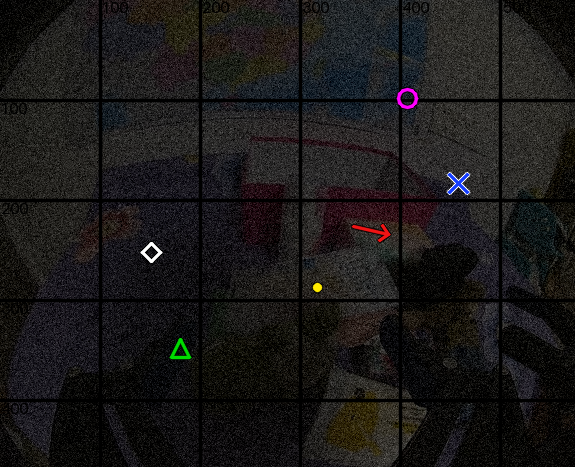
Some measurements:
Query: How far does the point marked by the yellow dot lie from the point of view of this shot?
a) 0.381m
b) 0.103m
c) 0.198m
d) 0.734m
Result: c) 0.198m
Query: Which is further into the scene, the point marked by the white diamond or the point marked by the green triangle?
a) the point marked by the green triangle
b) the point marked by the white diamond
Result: b) the point marked by the white diamond
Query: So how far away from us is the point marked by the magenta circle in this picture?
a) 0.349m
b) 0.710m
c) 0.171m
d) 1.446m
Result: a) 0.349m
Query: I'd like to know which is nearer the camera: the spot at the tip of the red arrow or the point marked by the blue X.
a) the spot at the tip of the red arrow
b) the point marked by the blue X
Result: a) the spot at the tip of the red arrow
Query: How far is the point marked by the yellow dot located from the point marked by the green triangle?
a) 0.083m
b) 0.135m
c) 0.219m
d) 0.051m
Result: b) 0.135m
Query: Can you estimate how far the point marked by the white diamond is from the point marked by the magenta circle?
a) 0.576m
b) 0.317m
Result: a) 0.576m
